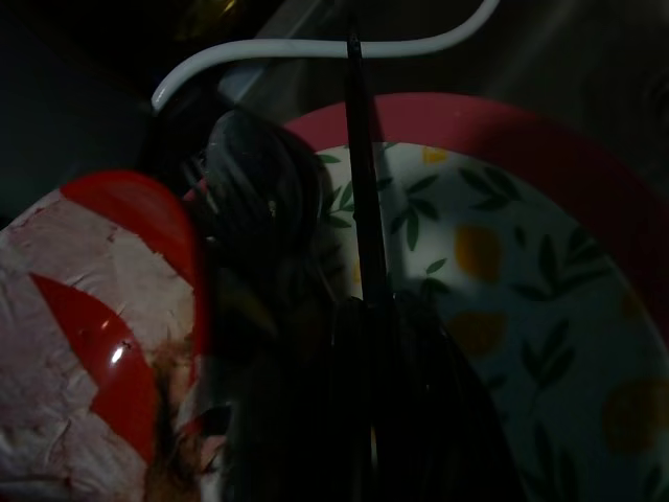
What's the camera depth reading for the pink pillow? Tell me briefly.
I can't spot any pink pillow.
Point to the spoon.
(256, 195)
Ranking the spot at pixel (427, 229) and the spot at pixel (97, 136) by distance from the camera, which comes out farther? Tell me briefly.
the spot at pixel (97, 136)
